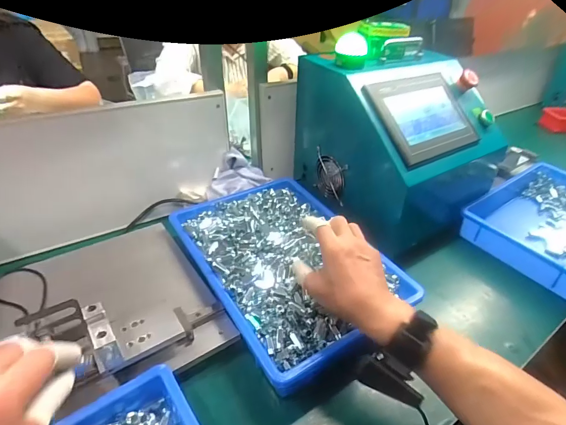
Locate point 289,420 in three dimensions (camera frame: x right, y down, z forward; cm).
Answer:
(0.9, 24.0, 41.4)

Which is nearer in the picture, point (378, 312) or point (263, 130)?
point (378, 312)

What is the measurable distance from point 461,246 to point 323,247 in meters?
0.390

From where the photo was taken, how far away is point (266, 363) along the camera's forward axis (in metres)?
0.410

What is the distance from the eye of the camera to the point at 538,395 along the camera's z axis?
30.4 centimetres

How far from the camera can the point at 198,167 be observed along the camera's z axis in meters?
0.705

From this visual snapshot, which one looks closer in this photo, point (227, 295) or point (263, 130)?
point (227, 295)

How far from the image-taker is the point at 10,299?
52.6 centimetres

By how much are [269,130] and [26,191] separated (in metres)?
0.412

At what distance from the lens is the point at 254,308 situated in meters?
0.474

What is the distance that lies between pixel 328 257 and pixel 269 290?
117 mm

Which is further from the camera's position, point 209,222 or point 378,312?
point 209,222

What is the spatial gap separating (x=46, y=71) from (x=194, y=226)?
2.876 feet

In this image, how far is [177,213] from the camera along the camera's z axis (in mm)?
632

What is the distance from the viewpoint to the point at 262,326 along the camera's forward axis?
1.503ft

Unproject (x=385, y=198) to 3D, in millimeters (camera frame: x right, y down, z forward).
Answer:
(175, -24, 597)

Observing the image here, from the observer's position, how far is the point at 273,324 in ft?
1.498

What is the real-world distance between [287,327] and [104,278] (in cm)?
27.1

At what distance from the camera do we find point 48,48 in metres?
1.128

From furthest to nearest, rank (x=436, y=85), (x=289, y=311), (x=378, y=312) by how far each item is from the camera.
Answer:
(x=436, y=85)
(x=289, y=311)
(x=378, y=312)

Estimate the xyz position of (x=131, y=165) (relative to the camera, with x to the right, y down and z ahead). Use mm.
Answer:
(-251, -79, 637)

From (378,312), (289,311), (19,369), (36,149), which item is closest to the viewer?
(19,369)

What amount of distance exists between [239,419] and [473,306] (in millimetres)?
388
